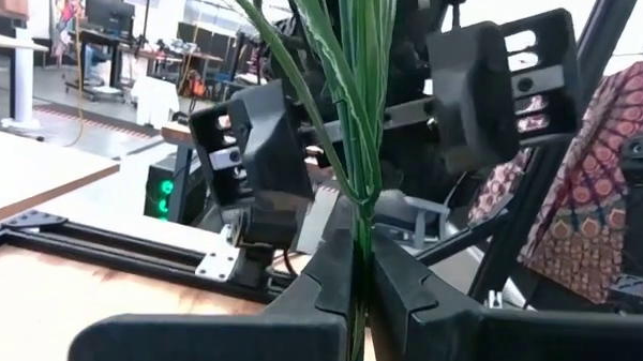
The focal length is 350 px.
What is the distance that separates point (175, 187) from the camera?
68.51 inches

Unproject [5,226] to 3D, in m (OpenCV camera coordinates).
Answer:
(-0.474, 0.069, 0.521)

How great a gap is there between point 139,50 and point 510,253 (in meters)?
5.167

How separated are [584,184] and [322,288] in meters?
2.907

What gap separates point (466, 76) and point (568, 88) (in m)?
0.052

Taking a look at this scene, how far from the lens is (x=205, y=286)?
52.9 centimetres

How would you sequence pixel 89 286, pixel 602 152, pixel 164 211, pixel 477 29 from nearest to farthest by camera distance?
pixel 477 29 < pixel 89 286 < pixel 164 211 < pixel 602 152

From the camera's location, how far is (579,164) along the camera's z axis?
2.445m

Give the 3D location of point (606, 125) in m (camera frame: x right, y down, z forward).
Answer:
(1.933, -0.371, 2.311)

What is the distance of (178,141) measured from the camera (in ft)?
5.022

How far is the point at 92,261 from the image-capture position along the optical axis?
1.712 feet

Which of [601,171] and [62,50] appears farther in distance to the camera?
[62,50]

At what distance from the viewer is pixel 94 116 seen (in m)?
4.213

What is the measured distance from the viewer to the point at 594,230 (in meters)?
2.157

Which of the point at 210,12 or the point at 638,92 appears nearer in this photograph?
the point at 638,92

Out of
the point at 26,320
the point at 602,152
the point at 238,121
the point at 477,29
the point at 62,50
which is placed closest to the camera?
the point at 477,29

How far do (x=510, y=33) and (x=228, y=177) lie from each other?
0.158 m

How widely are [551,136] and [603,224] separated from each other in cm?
255.8

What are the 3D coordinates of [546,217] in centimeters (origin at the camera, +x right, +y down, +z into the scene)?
(172.2, 28.8, 261.2)

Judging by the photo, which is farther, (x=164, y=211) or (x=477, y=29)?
(x=164, y=211)

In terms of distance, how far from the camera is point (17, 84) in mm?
3163

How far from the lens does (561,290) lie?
2292mm

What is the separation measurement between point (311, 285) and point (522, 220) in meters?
0.518
